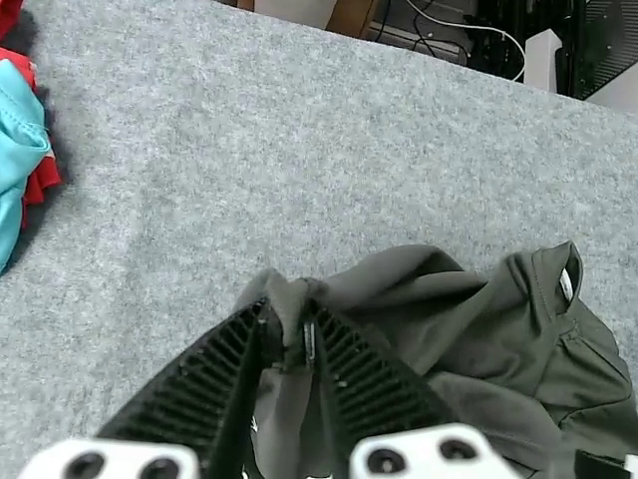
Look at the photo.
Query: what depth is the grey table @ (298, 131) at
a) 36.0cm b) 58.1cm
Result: a
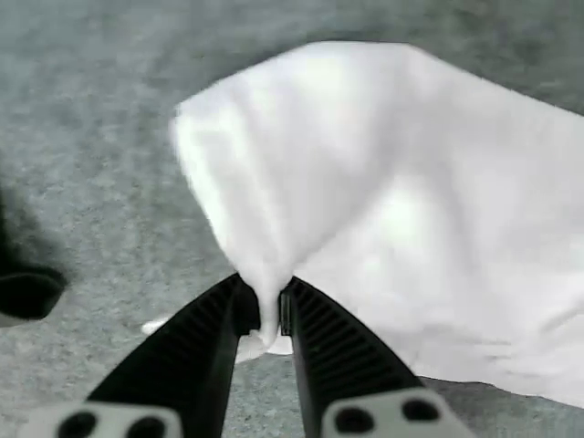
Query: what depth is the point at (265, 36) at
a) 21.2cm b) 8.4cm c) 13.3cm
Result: c
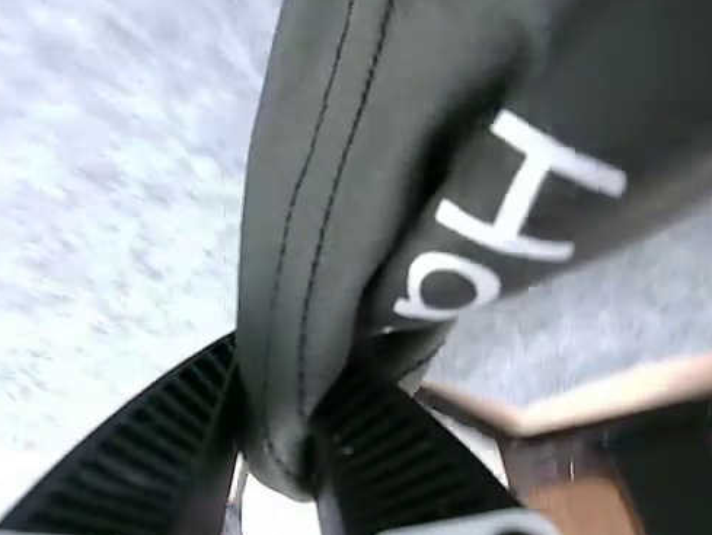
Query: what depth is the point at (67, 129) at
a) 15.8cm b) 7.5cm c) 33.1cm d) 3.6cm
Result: a
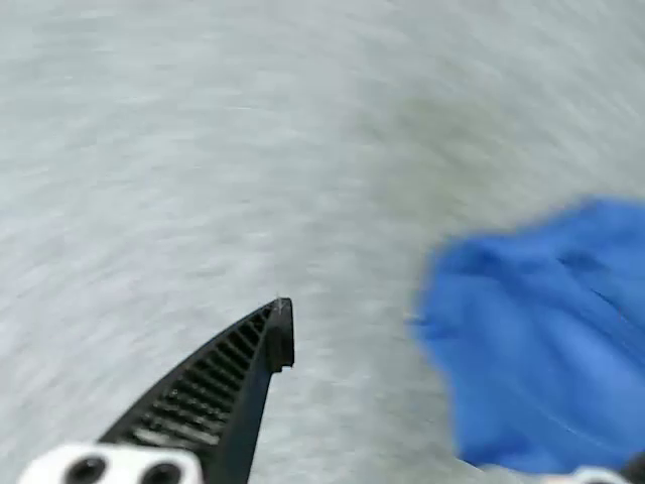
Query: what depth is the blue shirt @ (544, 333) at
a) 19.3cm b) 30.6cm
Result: b
